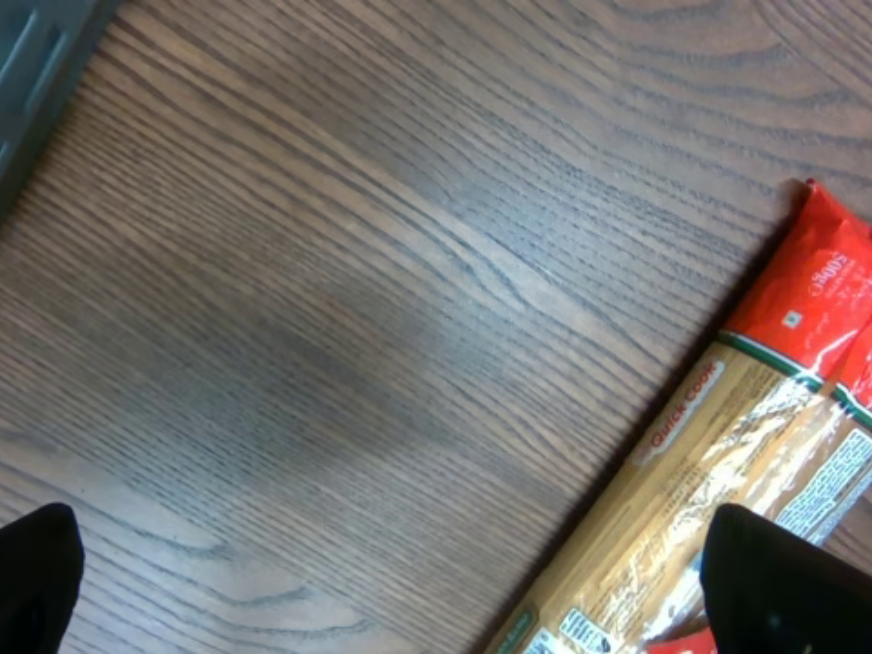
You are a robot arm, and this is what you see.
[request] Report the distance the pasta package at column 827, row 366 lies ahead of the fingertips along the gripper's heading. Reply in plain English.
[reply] I'd say 4.7 in.
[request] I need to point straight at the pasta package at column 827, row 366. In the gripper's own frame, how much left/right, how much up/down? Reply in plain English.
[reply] The gripper should go 6.5 in right and 1.4 in down.
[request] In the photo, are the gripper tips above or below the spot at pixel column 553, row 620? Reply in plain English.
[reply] The gripper tips appear above the spot at pixel column 553, row 620 in the photo.
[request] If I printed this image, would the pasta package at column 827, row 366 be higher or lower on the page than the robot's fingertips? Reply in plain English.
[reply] The pasta package at column 827, row 366 is higher in the image.
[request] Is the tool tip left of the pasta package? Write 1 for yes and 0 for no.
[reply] 1
